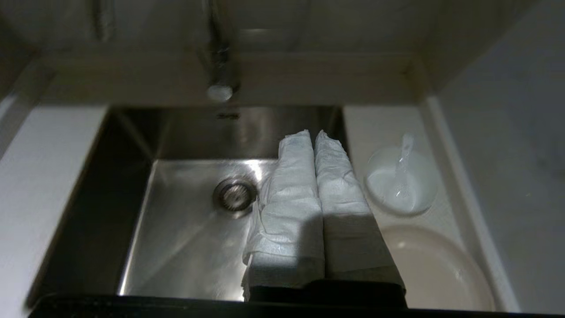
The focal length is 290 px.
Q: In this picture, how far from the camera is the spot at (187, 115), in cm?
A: 63 cm.
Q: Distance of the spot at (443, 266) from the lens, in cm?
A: 42 cm.
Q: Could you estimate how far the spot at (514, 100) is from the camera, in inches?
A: 15 in.
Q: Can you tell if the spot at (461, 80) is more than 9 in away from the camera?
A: Yes.
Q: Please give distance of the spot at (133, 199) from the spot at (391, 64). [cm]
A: 69 cm.
